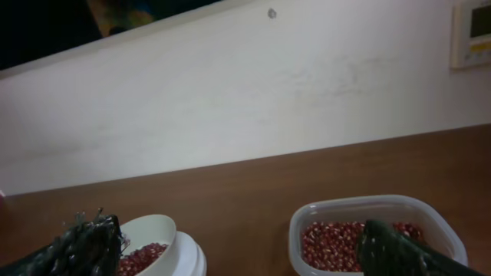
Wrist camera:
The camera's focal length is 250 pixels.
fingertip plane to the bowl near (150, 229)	0.21 meters
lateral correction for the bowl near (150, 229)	Left
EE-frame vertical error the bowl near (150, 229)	0.21 meters down
